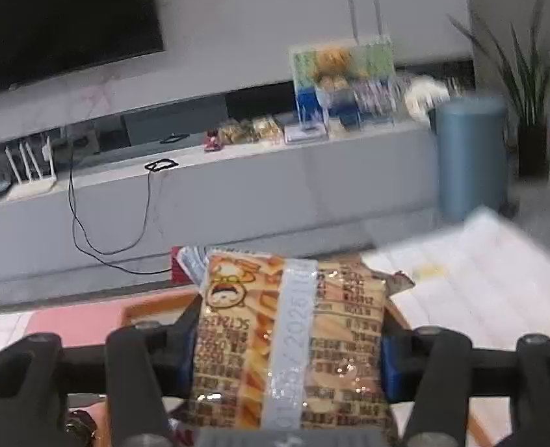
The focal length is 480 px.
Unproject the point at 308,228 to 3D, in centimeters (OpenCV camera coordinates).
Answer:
(11.6, 1.7, 170.0)

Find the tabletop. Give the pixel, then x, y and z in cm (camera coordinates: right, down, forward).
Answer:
(493,274), at (26.7, 6.6, 55.5)

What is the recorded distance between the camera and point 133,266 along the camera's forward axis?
65.15 inches

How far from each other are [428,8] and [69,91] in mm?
1418

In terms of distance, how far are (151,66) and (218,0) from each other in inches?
13.53

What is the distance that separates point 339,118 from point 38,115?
1.158 m

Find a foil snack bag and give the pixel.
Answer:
(292, 339)

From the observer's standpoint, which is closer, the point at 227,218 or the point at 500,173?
the point at 500,173

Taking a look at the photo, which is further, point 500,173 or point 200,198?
point 200,198

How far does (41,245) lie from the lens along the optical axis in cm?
164.9

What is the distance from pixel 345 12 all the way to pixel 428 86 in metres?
0.416

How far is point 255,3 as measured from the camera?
163.0 centimetres

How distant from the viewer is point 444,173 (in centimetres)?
153.8

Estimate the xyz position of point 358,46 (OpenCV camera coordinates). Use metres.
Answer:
(0.308, -0.654, 1.704)

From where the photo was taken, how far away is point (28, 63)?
1.544 m

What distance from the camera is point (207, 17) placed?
163.6 centimetres

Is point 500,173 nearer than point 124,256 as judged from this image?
Yes

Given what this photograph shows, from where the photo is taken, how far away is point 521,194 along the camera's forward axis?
163.3 cm

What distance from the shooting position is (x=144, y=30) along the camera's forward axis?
154.2 cm
